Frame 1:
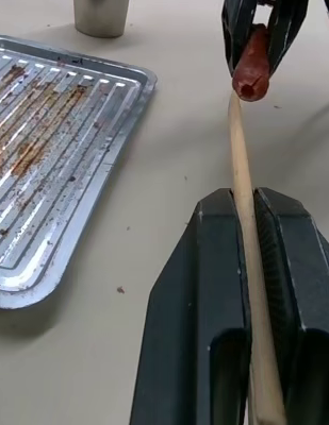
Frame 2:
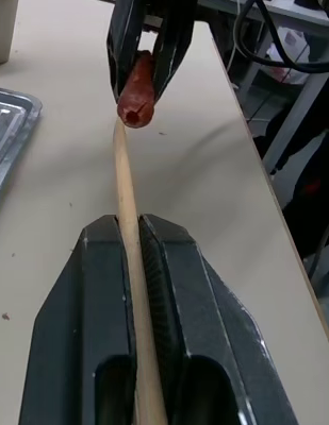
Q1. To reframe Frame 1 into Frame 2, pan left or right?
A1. Right

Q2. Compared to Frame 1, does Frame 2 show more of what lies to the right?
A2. Yes

